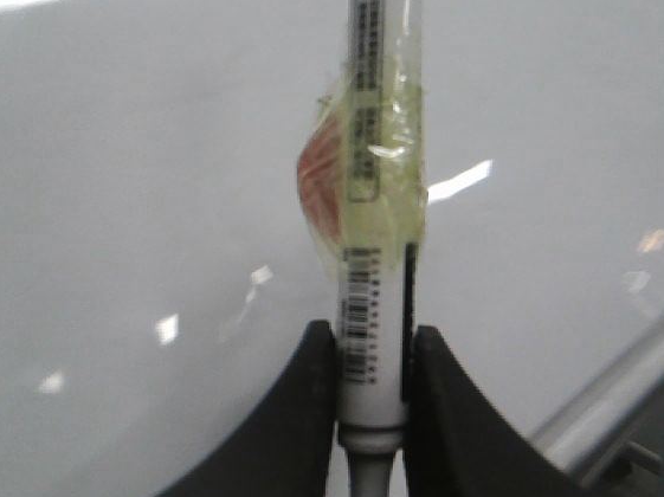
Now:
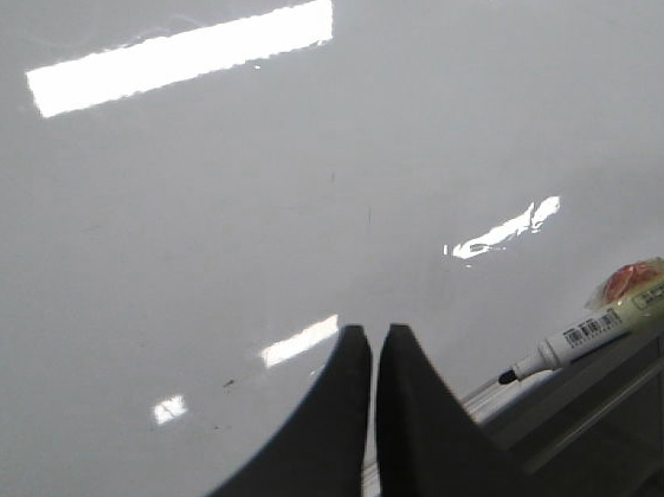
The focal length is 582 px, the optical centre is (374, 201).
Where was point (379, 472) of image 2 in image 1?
on the gripper
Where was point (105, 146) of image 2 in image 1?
out of view
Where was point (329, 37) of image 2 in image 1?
out of view
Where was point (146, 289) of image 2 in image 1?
out of view
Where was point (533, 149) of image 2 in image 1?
[587, 54]
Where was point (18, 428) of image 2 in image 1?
out of view
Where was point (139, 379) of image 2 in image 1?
out of view
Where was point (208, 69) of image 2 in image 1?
out of view
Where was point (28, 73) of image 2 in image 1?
out of view
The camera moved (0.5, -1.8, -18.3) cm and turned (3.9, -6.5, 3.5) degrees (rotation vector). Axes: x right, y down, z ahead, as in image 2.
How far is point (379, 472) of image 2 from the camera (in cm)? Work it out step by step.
In image 1: it moves with the camera, so can't triangulate
Depth by eye ~ 10.0 cm
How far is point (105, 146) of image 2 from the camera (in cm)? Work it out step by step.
In image 1: out of view, so can't triangulate
Depth by eye ~ 33.0 cm
